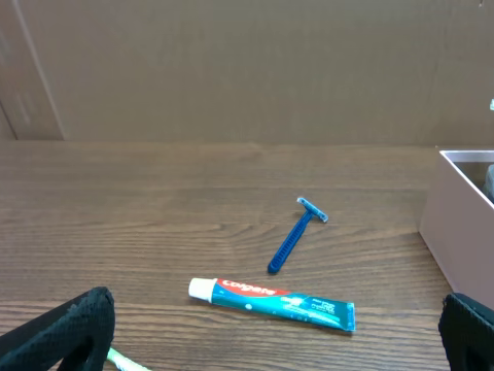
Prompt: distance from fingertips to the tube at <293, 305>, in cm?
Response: about 19.6 centimeters

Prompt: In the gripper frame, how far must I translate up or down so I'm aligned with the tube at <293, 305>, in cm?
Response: 14.0 centimeters down

